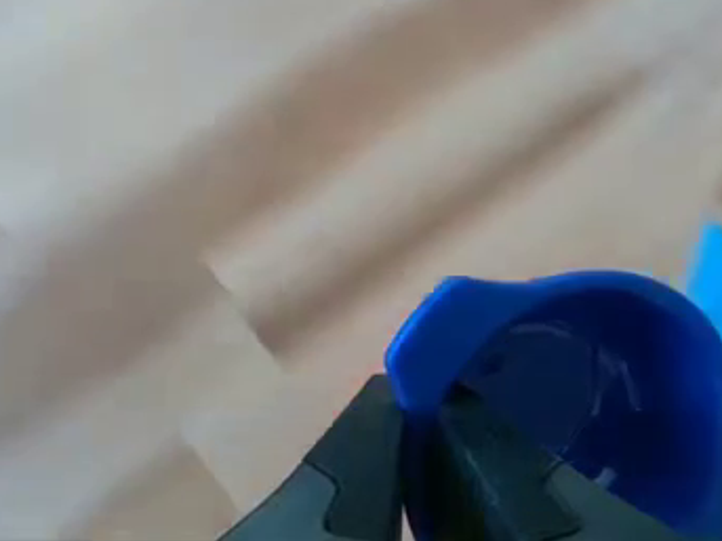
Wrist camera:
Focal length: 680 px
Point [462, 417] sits 3 in from the camera.
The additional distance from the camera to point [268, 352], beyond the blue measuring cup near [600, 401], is 5 in.
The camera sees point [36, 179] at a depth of 9 in.
